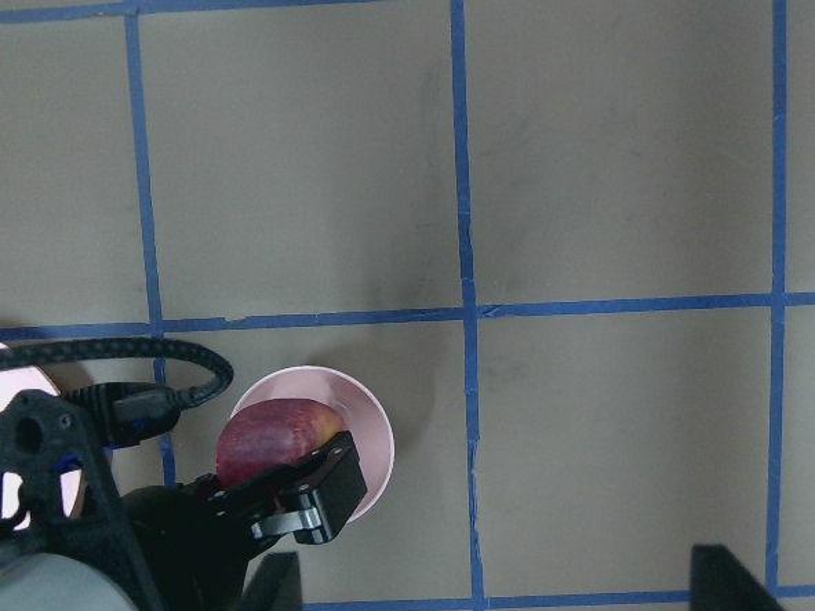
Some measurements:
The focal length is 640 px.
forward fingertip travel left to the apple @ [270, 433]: 20.0 centimeters
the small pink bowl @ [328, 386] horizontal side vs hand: left
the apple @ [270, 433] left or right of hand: left
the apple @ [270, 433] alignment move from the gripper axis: left by 11.2 centimeters, then down by 2.0 centimeters
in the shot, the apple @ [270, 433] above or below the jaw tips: above
